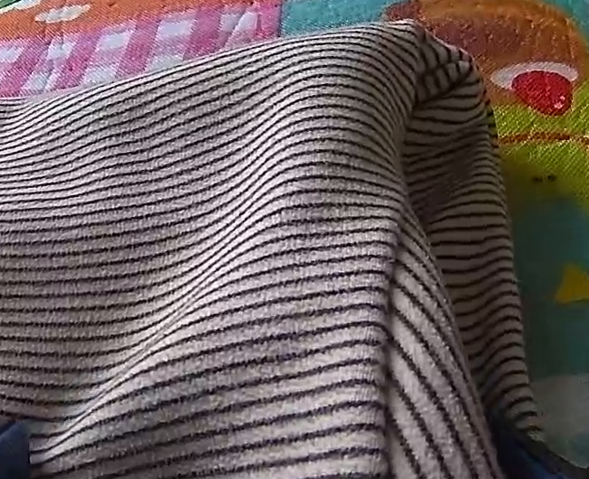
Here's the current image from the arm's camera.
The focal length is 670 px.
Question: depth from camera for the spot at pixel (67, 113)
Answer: Approximately 0.177 m

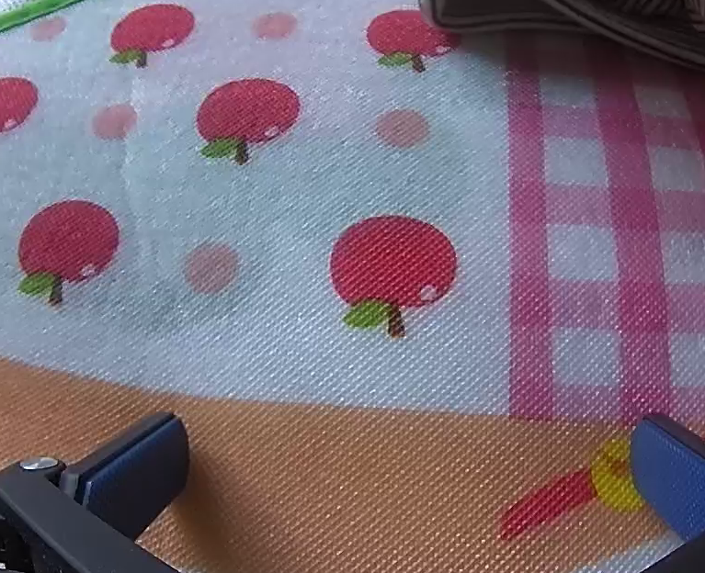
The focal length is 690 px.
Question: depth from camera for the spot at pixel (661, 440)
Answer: Approximately 0.124 m

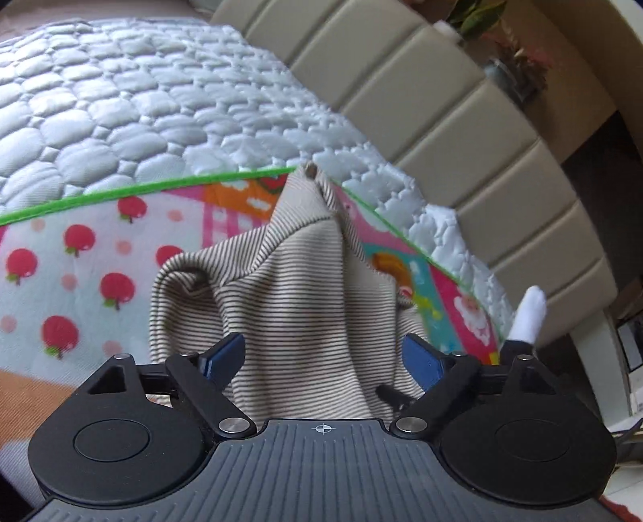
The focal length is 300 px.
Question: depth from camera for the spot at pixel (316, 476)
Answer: Approximately 0.047 m

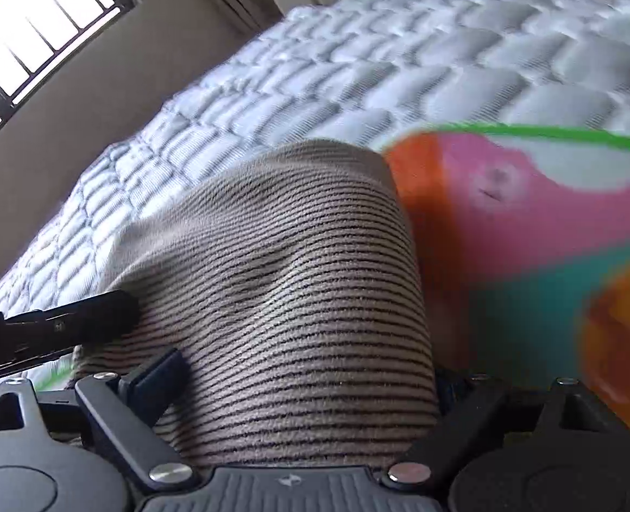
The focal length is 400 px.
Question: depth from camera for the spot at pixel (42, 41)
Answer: Approximately 1.138 m

